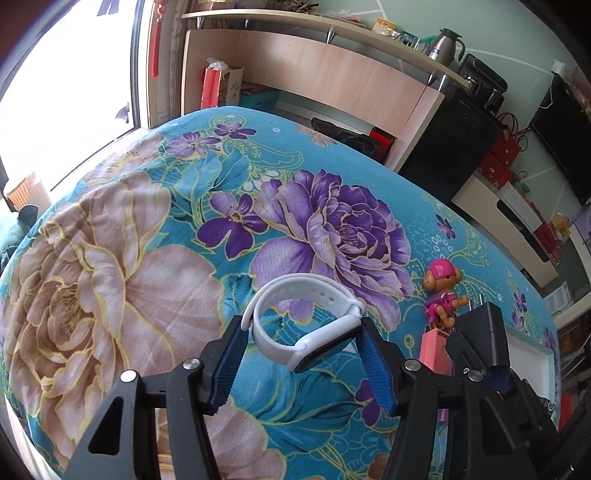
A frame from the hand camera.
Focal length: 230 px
* **sensor-to-point at (133, 136) distance:** 940 mm.
* **the point at (391, 400) range from camera:** 61 mm.
* **the point at (326, 152) vs the point at (378, 357) nearer:** The point at (378, 357).
